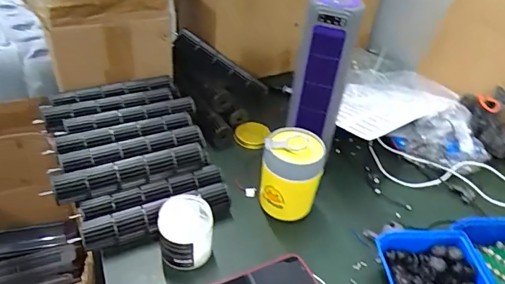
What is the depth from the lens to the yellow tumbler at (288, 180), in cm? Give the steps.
Edges: (291, 127), (291, 222)
Physical size across the line of sight: about 15.4 cm
Size in the image = 222 - 127 = 95 px
Focal length: about 420 px
Depth = focal length * physical size / size in the image = 420 * 15.4 / 95 = 68.1 cm
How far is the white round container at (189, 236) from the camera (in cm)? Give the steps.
Edges: (185, 193), (185, 270)
Physical size across the line of sight: about 11.2 cm
Size in the image = 270 - 193 = 77 px
Depth = focal length * physical size / size in the image = 420 * 11.2 / 77 = 61.1 cm
